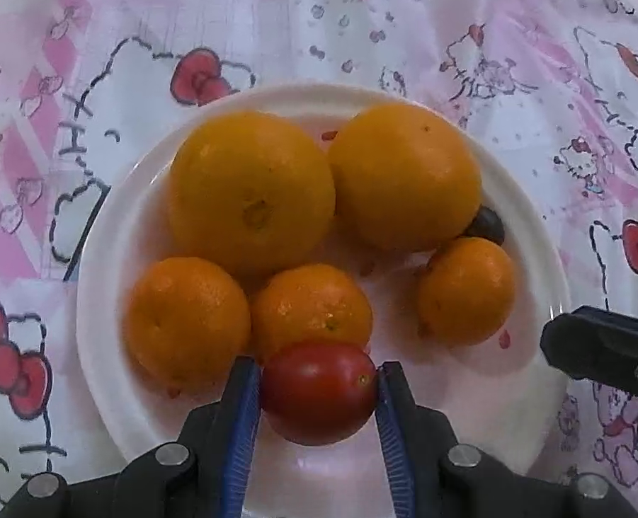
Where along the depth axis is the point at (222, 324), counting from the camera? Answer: approx. 133 millimeters
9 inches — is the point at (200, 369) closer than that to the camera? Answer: yep
